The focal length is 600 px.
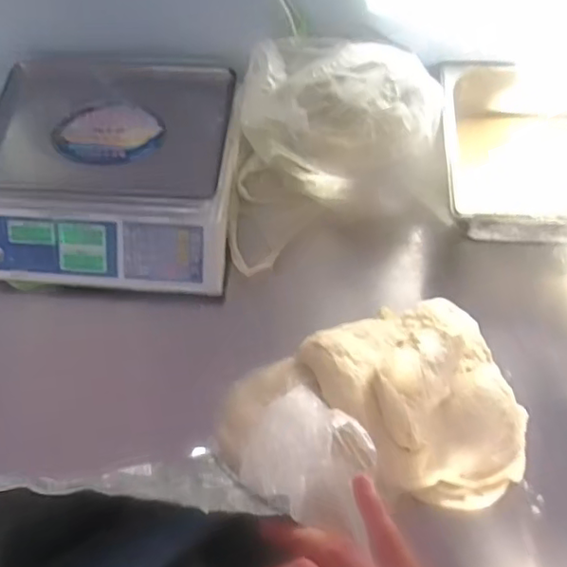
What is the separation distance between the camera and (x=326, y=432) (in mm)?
568

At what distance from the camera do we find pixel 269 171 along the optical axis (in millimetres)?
924

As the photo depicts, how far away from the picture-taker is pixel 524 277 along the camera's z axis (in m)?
0.83

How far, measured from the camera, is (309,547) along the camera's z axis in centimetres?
34.1

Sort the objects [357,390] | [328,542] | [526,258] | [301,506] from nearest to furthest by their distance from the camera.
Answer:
1. [328,542]
2. [301,506]
3. [357,390]
4. [526,258]

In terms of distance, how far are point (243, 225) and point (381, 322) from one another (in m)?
0.25

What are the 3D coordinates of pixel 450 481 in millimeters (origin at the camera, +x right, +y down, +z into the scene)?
(178, 211, 640)

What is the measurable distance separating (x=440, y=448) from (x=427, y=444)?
1.6 centimetres

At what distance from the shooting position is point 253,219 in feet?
2.84

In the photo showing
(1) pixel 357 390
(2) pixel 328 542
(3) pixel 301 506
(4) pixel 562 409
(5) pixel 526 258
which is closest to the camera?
(2) pixel 328 542

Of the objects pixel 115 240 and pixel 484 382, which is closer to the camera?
pixel 484 382

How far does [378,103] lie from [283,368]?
362mm

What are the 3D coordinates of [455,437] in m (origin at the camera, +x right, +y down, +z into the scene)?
(0.183, 0.164, 0.637)

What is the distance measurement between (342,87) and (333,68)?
28 millimetres

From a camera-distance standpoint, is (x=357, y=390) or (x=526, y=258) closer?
(x=357, y=390)

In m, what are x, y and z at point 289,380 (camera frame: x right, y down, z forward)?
(0.007, 0.111, 0.686)

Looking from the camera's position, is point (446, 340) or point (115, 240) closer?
point (446, 340)

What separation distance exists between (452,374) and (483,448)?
0.281 feet

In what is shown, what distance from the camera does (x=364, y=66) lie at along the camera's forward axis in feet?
2.37

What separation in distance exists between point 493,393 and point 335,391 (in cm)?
17.1

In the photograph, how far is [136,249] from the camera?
0.81m

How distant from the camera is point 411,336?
69.1 cm

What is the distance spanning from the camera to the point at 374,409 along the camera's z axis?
0.62 m
